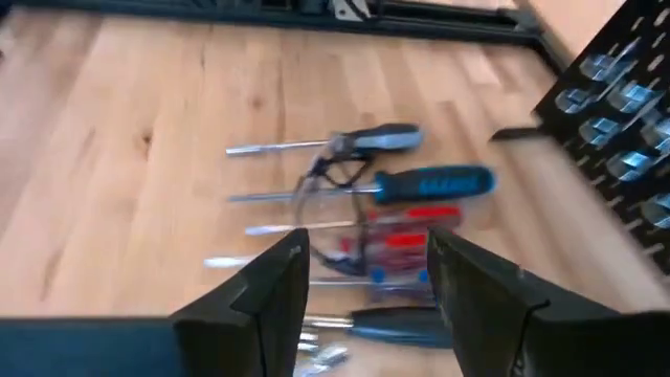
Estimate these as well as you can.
Q1. Which sits closer to the frame's left border: the black handle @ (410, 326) or the bare silver shaft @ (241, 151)?
[a] the black handle
[b] the bare silver shaft
A1. b

Q2. Which edge should a side-to-side scan start from, right or left, if the bare silver shaft is meant to come after the black handle?
[a] left
[b] right
A2. b

